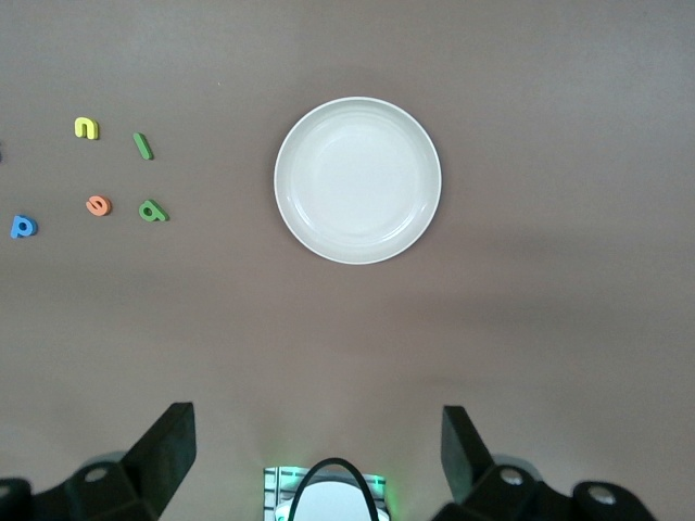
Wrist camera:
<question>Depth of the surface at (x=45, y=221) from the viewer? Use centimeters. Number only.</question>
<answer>54.8</answer>
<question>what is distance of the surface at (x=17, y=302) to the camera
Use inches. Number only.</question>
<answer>23.1</answer>
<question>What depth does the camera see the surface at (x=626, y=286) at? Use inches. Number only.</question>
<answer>21.3</answer>
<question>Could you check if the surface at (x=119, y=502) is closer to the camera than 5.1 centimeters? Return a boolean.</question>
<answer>False</answer>
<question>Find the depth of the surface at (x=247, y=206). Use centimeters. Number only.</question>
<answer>53.4</answer>
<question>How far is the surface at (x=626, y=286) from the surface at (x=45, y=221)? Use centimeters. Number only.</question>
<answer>76.6</answer>
